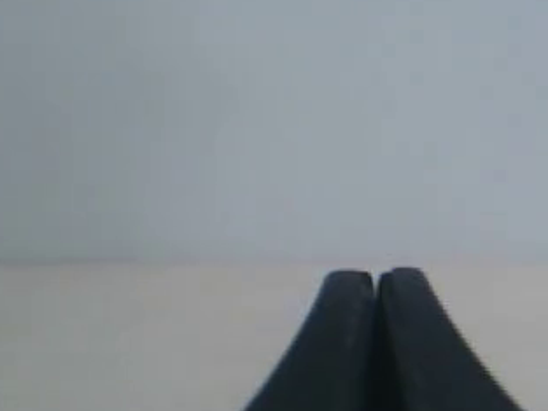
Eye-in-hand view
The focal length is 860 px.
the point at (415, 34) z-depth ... 65 centimeters.
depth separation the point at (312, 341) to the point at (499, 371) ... 49 centimeters.
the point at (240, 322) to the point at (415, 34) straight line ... 25 centimeters.
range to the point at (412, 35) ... 65 centimeters.
